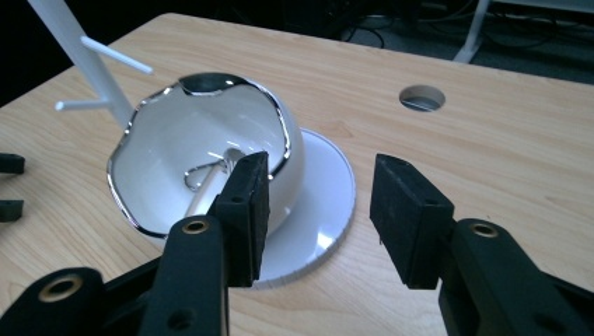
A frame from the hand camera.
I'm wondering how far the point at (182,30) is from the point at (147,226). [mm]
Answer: 457mm
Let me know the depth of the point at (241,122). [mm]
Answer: 258mm
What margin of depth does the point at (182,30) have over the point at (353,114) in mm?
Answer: 200mm
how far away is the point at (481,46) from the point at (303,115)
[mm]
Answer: 1567mm
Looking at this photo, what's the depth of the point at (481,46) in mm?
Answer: 1505mm
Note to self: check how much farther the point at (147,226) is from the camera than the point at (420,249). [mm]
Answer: 126mm
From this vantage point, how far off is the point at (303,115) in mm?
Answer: 351mm
